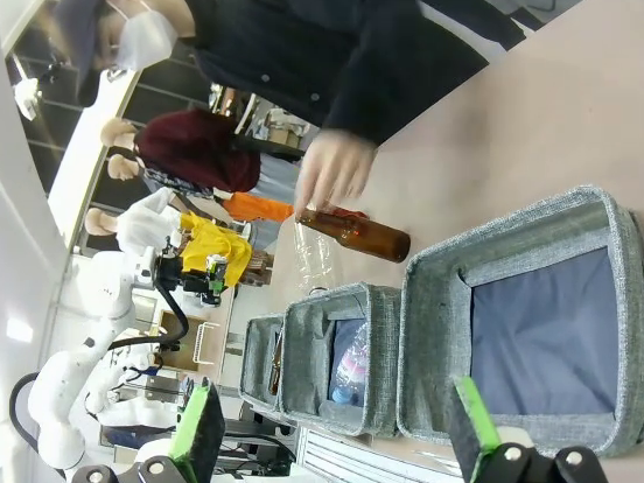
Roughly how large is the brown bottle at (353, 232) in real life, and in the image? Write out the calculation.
True size ≈ 18.6 cm
Edge pixels: (301, 215), (409, 251)
Size in pixels = √((409 - 301)² + (251 - 215)²) = 114 px
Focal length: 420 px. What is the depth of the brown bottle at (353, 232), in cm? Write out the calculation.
Distance from the camera = focal length · true size / size in pixels = 420 · 18.6 / 114 = 68.5 cm
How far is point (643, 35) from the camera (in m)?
0.32
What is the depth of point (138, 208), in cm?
264.7
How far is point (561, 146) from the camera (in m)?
0.43
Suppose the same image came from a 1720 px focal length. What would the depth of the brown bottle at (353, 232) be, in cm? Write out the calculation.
Distance from the camera = focal length · true size / size in pixels = 1720 · 18.6 / 114 = 280.6 cm
